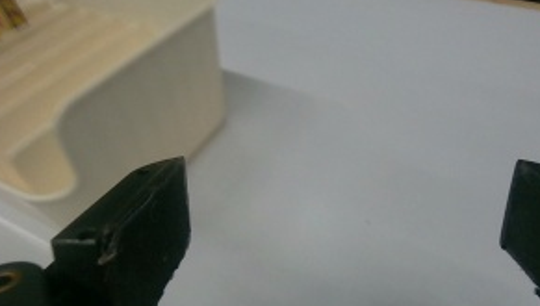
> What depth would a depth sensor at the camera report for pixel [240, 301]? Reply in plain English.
That's 200 millimetres.
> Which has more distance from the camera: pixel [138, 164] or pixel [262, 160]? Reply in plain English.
Pixel [262, 160], I'd say.
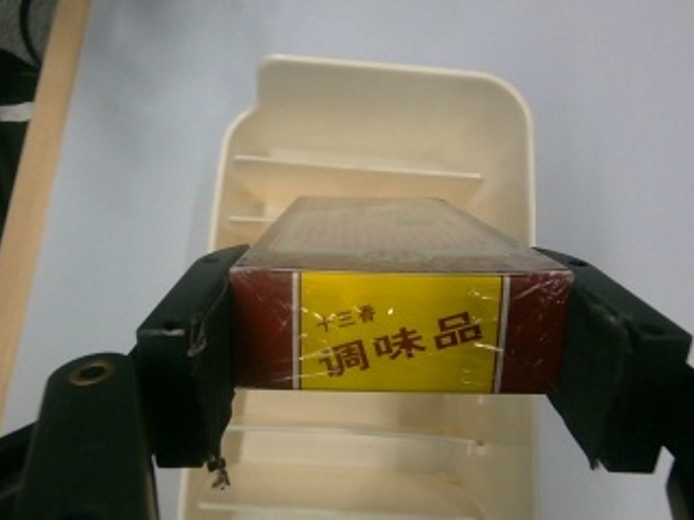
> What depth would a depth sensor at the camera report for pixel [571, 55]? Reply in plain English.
That's 325 millimetres.
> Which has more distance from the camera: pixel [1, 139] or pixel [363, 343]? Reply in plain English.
Pixel [1, 139], I'd say.
